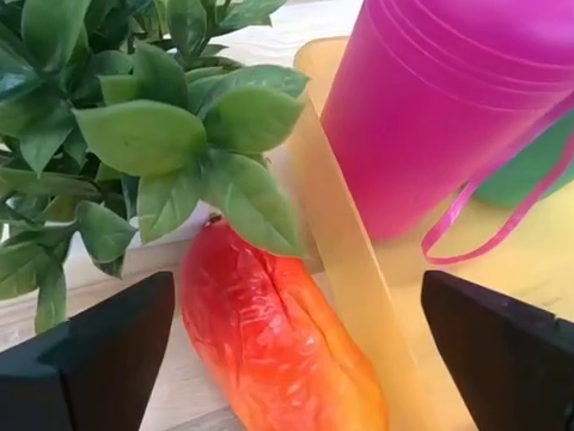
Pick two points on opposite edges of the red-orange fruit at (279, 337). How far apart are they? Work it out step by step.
Actual size: about 5.0 cm
Edges: (215, 381), (329, 305)
Size in pixels = sqrt((329 - 215)^2 + (381 - 305)^2) = 137 px
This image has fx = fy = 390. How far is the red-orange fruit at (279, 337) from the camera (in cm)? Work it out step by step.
Distance from the camera = focal length * actual size / size in pixels = 390 * 5.0 / 137 = 14.2 cm
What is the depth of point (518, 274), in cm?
21.6
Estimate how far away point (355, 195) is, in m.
0.165
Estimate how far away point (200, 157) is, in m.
0.081
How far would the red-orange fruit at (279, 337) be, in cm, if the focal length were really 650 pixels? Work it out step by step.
Distance from the camera = focal length * actual size / size in pixels = 650 * 5.0 / 137 = 23.7 cm
